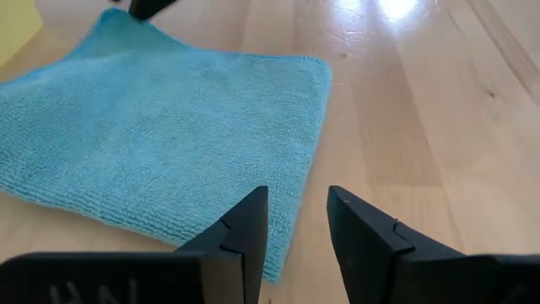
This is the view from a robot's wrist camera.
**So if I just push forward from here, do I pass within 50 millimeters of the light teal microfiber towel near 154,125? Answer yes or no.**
no

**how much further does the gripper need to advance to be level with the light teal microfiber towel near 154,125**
9.2 centimeters.

